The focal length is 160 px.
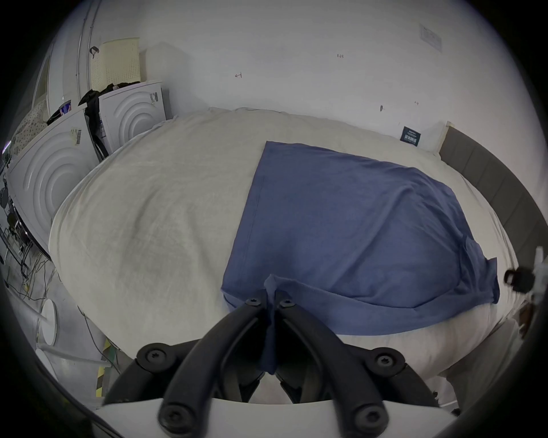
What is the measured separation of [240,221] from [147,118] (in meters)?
1.213

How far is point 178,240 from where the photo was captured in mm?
197

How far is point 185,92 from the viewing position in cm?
88.3

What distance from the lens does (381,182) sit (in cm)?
33.5

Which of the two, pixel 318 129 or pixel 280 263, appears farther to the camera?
pixel 318 129

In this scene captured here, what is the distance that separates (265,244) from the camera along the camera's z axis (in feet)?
0.667

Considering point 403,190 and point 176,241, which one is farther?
point 403,190

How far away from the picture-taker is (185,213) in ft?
0.758

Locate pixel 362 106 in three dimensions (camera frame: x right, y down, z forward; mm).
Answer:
(587, -757, 808)

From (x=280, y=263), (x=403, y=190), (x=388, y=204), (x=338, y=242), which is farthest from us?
(x=403, y=190)

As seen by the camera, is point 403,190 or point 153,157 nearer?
point 403,190

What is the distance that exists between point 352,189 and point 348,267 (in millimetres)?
180

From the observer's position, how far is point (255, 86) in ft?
2.773

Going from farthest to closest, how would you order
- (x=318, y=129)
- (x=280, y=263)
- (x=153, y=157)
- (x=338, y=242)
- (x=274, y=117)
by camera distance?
(x=274, y=117) > (x=318, y=129) > (x=153, y=157) > (x=338, y=242) > (x=280, y=263)

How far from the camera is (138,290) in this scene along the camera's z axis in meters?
0.140

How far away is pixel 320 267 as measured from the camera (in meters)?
0.186

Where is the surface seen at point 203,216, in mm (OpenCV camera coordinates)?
(-106, -6, 229)

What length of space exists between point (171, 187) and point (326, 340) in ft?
1.097

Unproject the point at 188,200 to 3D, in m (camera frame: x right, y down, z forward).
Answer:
(-0.145, -0.032, 0.251)

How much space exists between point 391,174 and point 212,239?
1.559 ft

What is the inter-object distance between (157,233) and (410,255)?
0.394 metres

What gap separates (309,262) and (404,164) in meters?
0.579

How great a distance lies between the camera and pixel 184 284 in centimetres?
15.8
